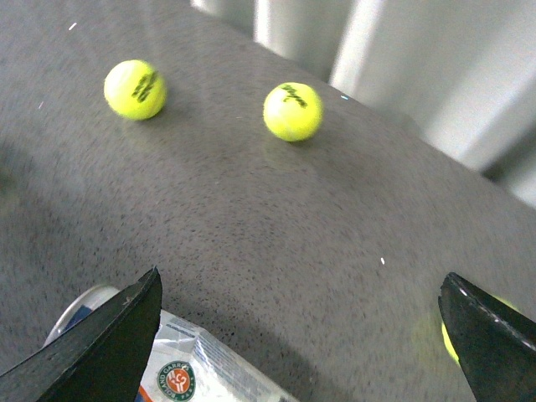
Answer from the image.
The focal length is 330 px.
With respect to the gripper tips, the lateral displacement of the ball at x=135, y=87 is 16.3 cm left.
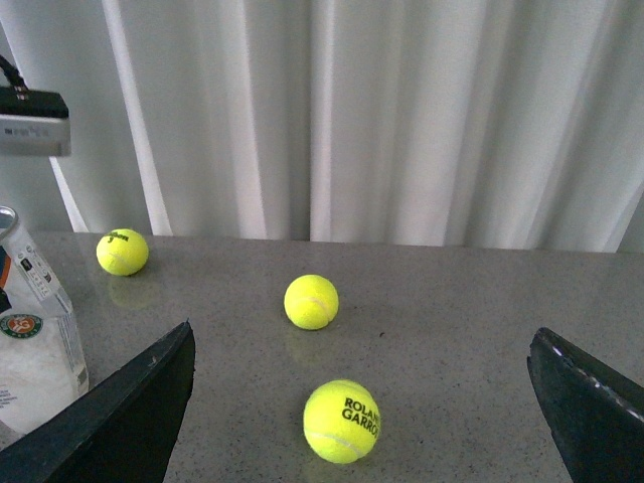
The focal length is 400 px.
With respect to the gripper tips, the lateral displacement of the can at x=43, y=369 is 23.6 cm left.
